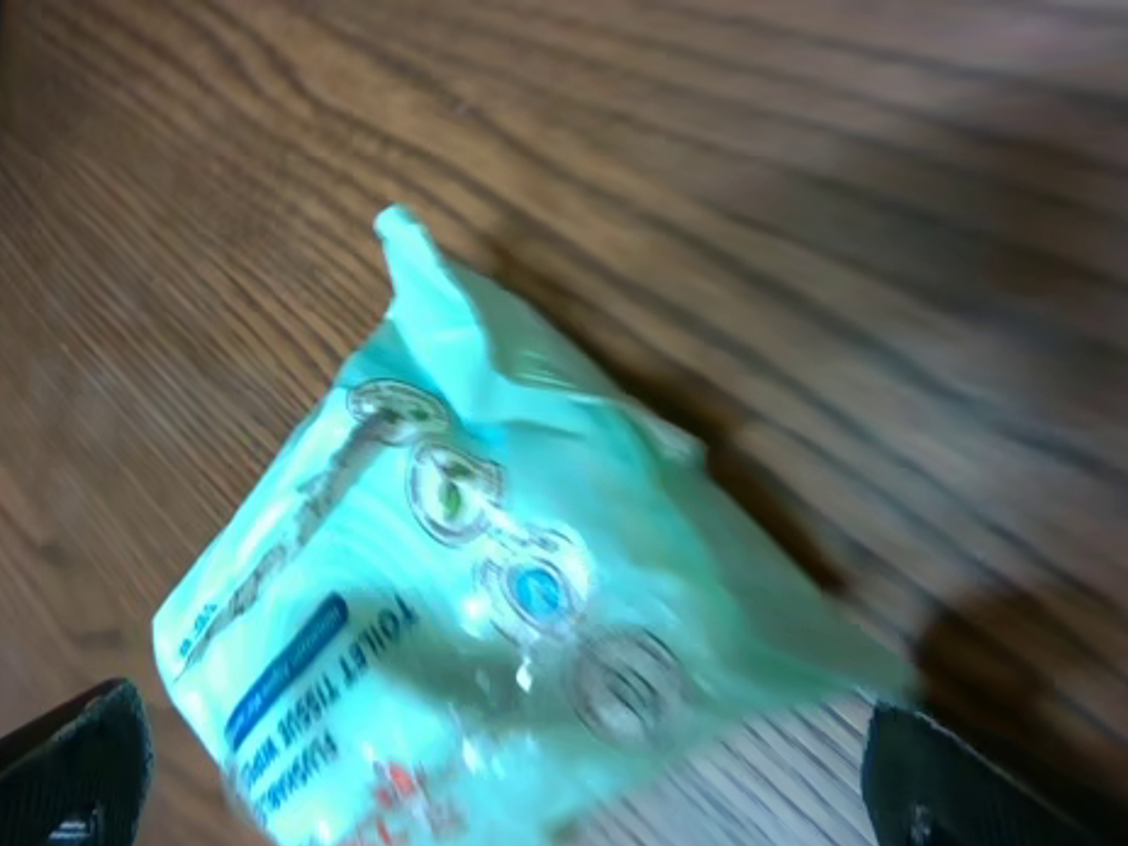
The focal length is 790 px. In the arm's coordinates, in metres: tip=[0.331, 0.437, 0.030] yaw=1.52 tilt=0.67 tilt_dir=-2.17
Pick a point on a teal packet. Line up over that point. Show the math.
Teal packet: at (490, 610)
Going straight down, the gripper lands at: (515, 715)
Error right in the image ≈ -0.003 m
Error up in the image ≈ 0.013 m
Image right, in the arm's axes = (cos(yaw), sin(yaw)) = (cos(1.52), sin(1.52)) = (0.051, 0.999)
Image up, in the arm's axes = (-sin(yaw), cos(yaw)) = (-0.999, 0.051)
Move = error right · image right + error up · image up = -0.003 · (0.051, 0.999) + 0.013 · (-0.999, 0.051) = (-0.013, -0.002) m
Target = tip + move = (0.331, 0.437) + (-0.013, -0.002) = (0.318, 0.435) m
Distance to move = √((-0.013)² + (-0.002)²) = 0.013 m
Lined up before moving (within 0.02 m)? 0.013 < 0.02, so yes
